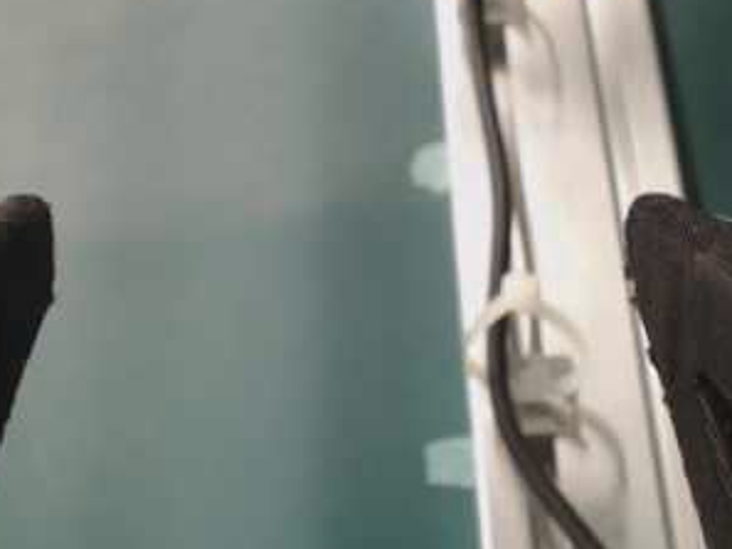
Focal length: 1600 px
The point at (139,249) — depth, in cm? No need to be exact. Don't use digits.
forty-four centimetres
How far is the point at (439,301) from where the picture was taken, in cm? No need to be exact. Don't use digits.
forty-three centimetres
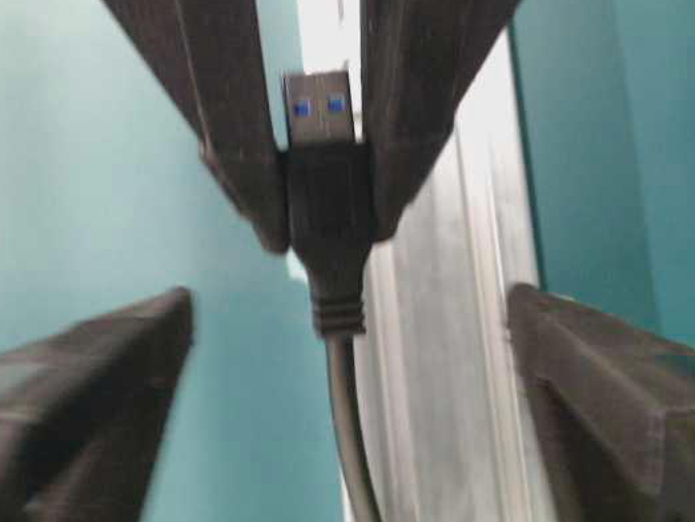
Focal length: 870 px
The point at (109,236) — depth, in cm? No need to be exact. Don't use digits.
twenty-six centimetres
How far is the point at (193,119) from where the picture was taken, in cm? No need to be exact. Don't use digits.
twelve centimetres
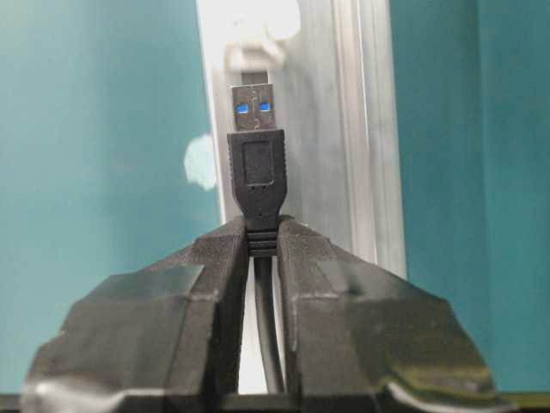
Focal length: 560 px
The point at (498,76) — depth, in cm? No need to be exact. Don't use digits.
twenty-one centimetres
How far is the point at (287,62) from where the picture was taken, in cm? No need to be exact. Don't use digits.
seventeen centimetres
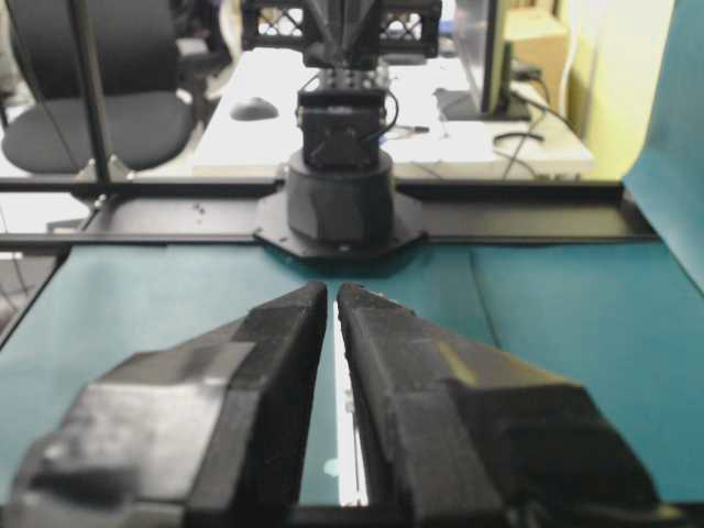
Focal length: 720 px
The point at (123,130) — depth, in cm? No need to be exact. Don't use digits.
one hundred eighty-four centimetres
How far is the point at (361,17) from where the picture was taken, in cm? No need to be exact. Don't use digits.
sixty-five centimetres
